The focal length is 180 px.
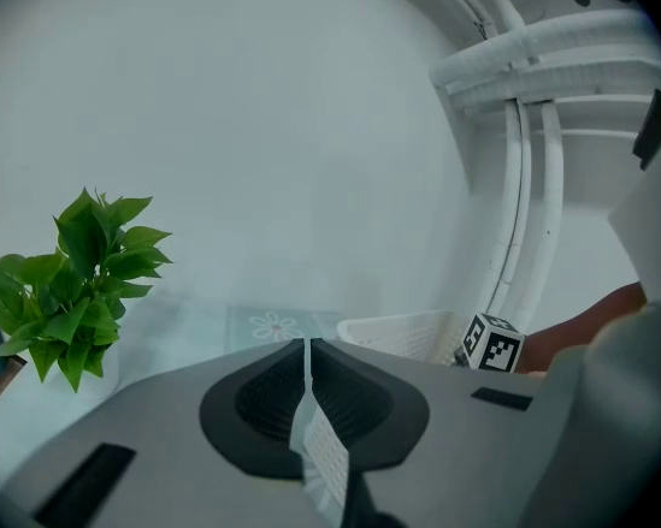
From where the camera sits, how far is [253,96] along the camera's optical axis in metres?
0.373

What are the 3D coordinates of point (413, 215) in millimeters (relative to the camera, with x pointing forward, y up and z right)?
(767, 209, 373)

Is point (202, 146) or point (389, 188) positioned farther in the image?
point (389, 188)

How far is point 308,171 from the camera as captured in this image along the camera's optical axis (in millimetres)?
515

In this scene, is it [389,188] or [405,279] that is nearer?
[389,188]

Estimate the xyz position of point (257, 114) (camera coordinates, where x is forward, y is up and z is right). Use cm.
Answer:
(39.6, 42.7, -20.1)

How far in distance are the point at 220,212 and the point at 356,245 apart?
1.542ft

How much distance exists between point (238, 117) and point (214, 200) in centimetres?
25.0

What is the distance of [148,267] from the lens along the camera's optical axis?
201mm

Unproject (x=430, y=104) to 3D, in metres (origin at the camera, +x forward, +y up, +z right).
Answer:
(0.662, 0.773, 0.518)

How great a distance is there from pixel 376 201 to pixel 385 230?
0.410ft

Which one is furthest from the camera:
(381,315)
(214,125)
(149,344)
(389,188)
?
(381,315)

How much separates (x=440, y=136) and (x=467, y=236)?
0.652 meters

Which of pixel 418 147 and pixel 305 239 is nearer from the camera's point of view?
pixel 305 239

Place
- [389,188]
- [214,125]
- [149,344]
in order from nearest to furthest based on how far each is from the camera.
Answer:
[149,344]
[214,125]
[389,188]

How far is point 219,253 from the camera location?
0.467 m

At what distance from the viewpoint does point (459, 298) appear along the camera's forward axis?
1.222 m

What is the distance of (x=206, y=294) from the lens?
1.577 feet

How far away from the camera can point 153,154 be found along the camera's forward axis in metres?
0.302

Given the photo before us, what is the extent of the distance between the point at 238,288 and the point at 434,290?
101.9cm

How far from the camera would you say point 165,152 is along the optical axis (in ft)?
1.041

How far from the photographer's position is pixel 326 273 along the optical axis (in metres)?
0.648

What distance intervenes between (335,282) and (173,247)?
21.30 inches
